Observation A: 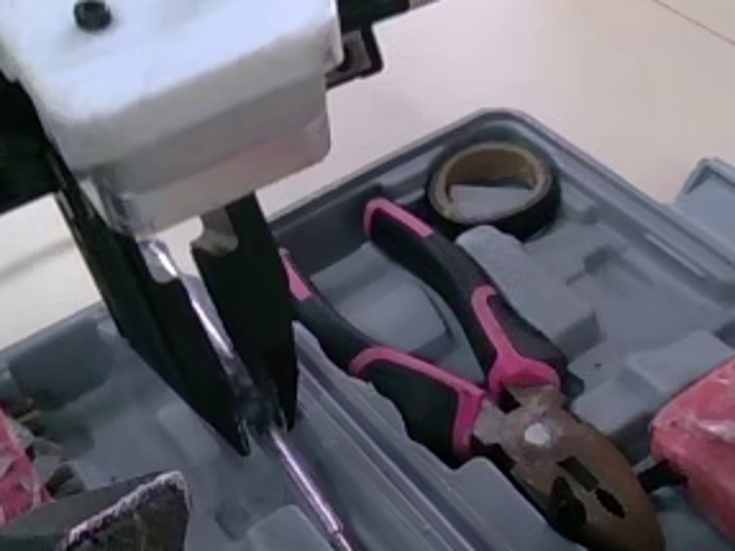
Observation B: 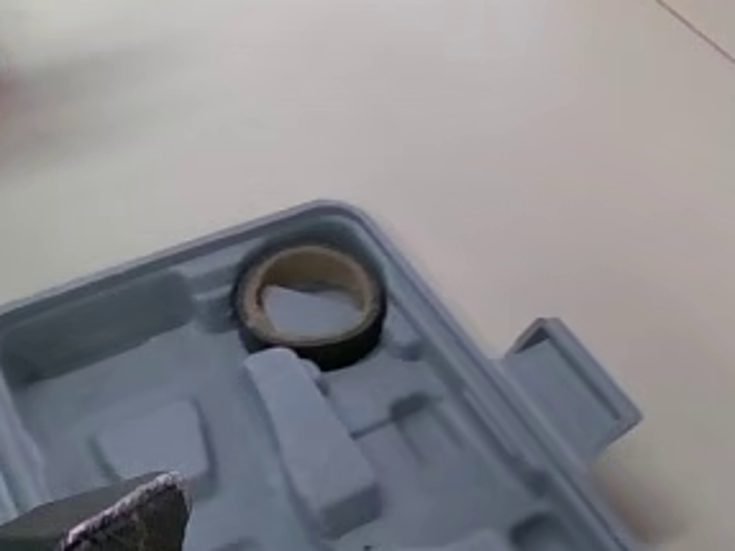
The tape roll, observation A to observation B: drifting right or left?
Left.
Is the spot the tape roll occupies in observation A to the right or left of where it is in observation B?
Right.
